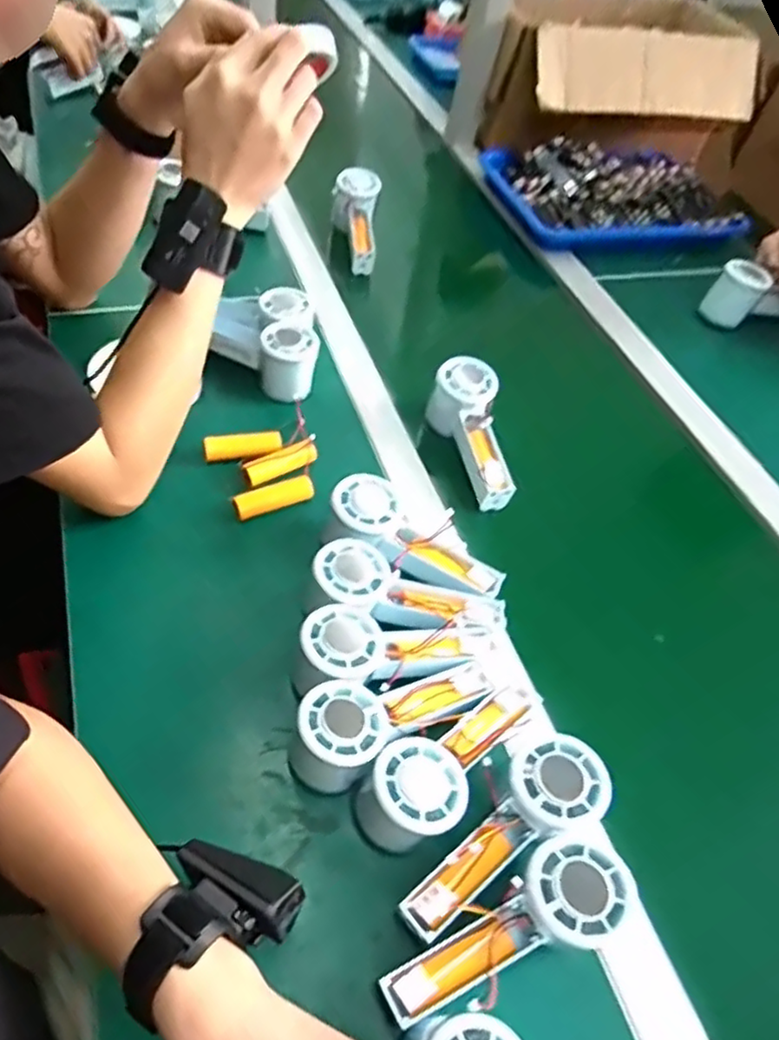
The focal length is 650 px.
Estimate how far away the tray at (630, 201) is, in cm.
95.5
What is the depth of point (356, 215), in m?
0.830
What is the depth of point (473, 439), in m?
0.610
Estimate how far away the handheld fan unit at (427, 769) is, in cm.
44.1
